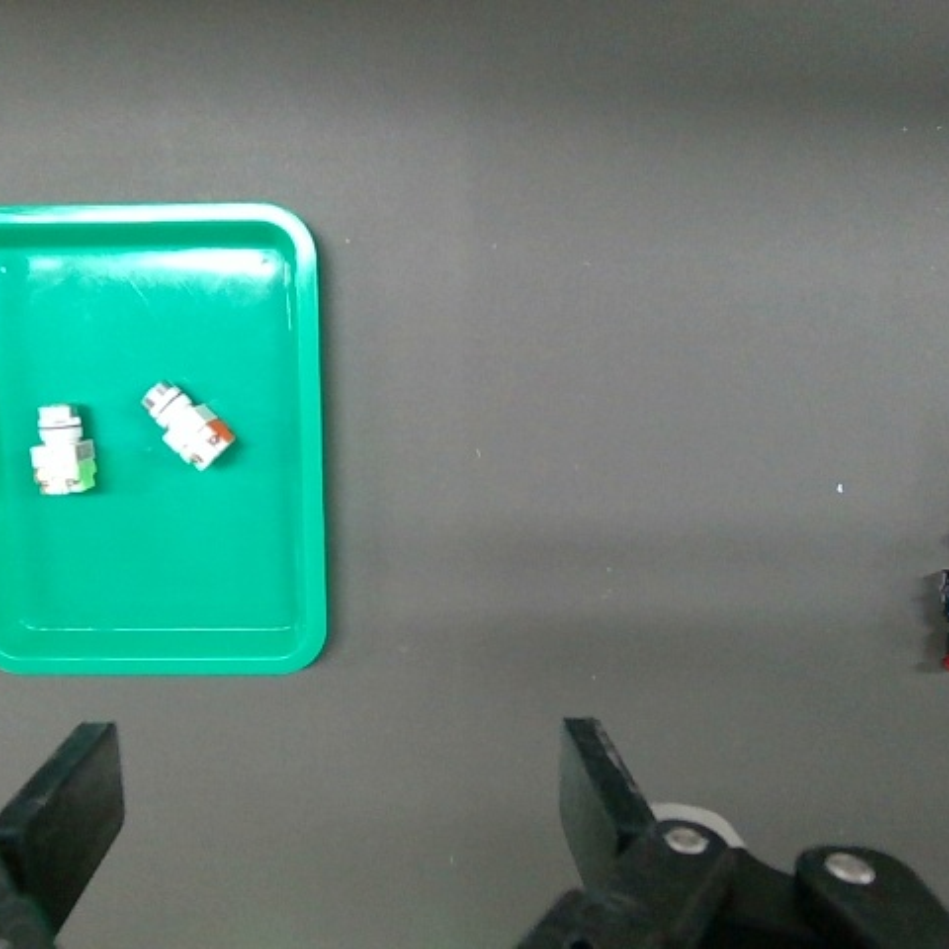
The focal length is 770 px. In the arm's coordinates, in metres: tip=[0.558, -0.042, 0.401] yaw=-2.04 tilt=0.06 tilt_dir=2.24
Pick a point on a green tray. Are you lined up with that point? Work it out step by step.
Green tray: at (176, 568)
Going straight down, the gripper lands at: (391, 488)
Offset right in the picture ≈ -0.165 m
Offset up in the picture ≈ -0.058 m
Picture right, in the arm's axes = (cos(yaw), sin(yaw)) = (cos(-2.04), sin(-2.04)) = (-0.452, -0.892)
Picture up, in the arm's axes = (-sin(yaw), cos(yaw)) = (0.892, -0.452)
Move = offset right × picture right + offset up × picture up = -0.165 × (-0.452, -0.892) + (-0.058) × (0.892, -0.452) = (0.023, 0.173) m
Goal = tip + move = (0.558, -0.042) + (0.023, 0.173) = (0.581, 0.131) m
Distance to move = √(0.023² + 0.173²) = 0.175 m
Lined up (within 0.02 m)? 0.175 ≥ 0.02, so no
